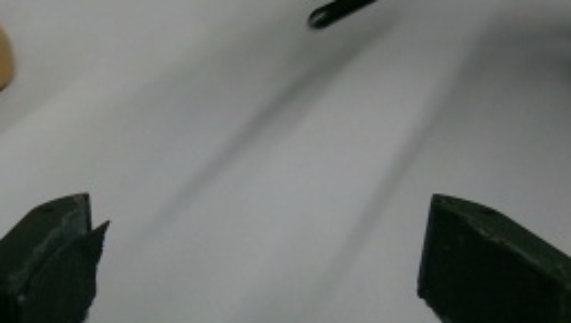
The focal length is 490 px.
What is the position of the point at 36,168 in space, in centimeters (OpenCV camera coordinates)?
(-12.7, 0.3, 23.3)

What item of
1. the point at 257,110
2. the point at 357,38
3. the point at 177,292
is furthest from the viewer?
the point at 357,38

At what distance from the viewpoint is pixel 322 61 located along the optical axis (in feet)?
1.070

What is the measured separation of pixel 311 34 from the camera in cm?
34.5

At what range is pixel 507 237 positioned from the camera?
85mm

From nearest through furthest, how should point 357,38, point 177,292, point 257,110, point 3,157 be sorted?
point 177,292 < point 3,157 < point 257,110 < point 357,38

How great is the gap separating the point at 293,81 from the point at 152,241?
0.142 metres

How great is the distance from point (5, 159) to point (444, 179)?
23.1cm

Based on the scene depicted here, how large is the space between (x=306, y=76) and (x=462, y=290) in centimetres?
23.6

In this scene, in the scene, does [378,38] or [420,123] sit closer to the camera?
[420,123]

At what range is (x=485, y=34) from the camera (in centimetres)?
37.3

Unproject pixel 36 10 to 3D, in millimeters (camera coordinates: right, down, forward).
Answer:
(-174, -107, 326)

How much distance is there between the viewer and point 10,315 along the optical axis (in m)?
0.061

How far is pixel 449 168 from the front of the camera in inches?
10.88

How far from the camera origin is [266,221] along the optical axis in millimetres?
233

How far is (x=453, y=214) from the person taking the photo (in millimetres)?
93

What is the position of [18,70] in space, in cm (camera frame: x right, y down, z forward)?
(-16.3, -5.7, 28.1)

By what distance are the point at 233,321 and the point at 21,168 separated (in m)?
0.135

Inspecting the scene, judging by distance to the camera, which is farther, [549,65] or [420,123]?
[549,65]

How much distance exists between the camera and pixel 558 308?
72mm

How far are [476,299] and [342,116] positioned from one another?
21.0cm

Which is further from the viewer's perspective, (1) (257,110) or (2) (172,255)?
(1) (257,110)

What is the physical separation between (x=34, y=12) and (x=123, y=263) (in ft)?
0.710
